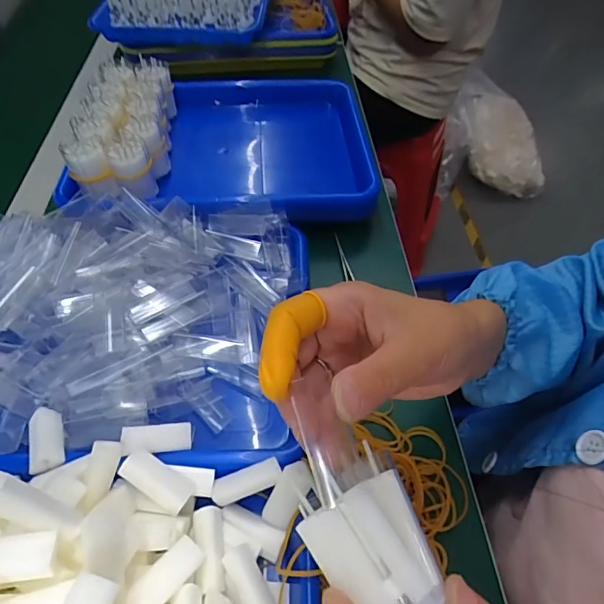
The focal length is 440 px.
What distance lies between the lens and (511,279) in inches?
11.99

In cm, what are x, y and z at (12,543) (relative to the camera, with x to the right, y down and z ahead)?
(-14.1, 11.7, 21.4)

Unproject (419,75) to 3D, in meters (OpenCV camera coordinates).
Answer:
(0.277, -0.536, 1.043)

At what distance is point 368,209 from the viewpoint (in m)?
0.468

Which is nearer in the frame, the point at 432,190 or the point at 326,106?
the point at 326,106

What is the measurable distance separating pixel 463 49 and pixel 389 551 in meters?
1.084

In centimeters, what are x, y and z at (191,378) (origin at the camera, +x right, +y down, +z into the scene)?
(-8.7, 6.0, 34.6)

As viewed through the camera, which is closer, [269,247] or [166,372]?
[166,372]

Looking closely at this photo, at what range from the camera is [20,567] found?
20.9 cm

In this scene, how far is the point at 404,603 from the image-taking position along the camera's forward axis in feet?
0.557

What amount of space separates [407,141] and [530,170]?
0.788 m

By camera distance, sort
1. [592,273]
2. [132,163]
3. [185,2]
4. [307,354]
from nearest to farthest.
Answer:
[307,354], [592,273], [132,163], [185,2]

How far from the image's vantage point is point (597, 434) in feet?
0.844

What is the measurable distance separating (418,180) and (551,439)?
107.9cm

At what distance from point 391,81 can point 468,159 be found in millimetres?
757

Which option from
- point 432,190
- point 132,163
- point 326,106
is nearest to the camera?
point 132,163

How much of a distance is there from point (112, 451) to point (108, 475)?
0.014 m

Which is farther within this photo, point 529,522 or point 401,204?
point 401,204

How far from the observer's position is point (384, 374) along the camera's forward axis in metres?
0.193

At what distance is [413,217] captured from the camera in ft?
4.487

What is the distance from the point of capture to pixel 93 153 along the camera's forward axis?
0.432 m

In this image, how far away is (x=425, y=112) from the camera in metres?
1.119

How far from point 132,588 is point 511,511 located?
0.281 meters
